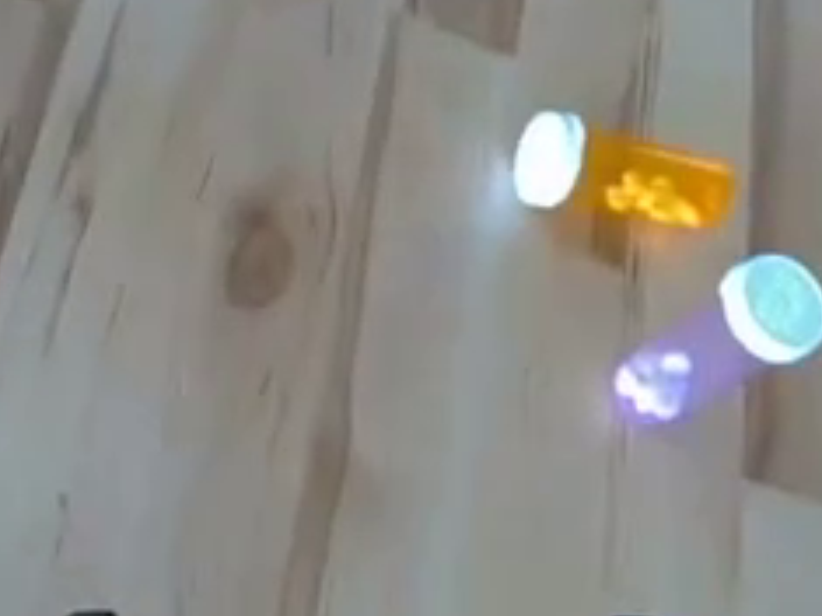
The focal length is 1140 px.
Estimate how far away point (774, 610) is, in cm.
32.9
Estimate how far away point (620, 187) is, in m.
0.349
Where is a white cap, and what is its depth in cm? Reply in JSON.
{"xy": [774, 292], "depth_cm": 28.0}
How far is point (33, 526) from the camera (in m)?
0.272
